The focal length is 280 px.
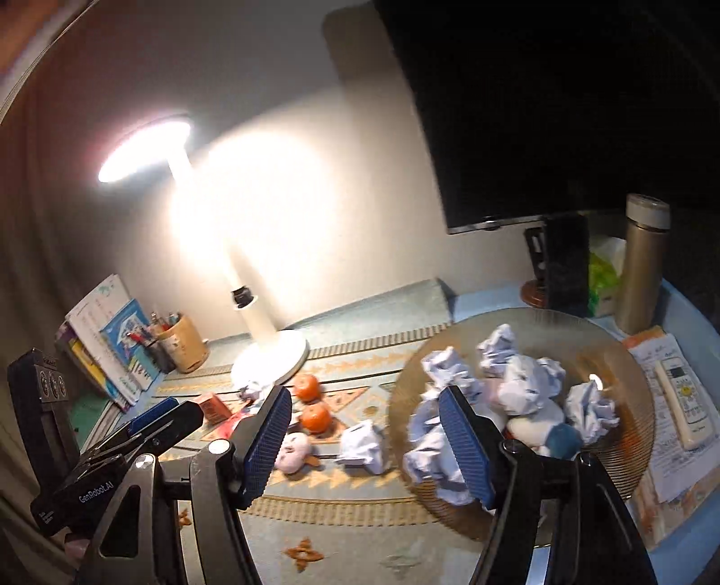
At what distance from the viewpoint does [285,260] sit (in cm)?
49.8

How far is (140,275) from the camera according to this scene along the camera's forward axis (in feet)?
1.793

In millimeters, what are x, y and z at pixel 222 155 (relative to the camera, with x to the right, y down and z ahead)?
(-251, -292, 387)

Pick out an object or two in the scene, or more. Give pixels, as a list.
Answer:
- bowl [627, 359]

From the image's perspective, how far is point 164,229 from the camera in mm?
474

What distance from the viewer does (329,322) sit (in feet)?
1.799

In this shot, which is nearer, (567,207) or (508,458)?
(508,458)

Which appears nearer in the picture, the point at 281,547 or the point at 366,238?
the point at 281,547

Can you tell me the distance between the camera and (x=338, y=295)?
1.734 ft

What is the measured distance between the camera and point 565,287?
32.5 cm

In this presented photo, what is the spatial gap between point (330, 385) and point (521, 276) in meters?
0.398

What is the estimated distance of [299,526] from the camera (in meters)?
0.234

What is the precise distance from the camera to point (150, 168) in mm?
395

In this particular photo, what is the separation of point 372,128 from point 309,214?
7.08 inches

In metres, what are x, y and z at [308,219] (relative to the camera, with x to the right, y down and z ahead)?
(-0.093, -0.172, 0.450)

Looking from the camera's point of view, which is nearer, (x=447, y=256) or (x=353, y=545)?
(x=353, y=545)

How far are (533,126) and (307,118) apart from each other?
33.1 centimetres

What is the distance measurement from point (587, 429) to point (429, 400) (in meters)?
0.164
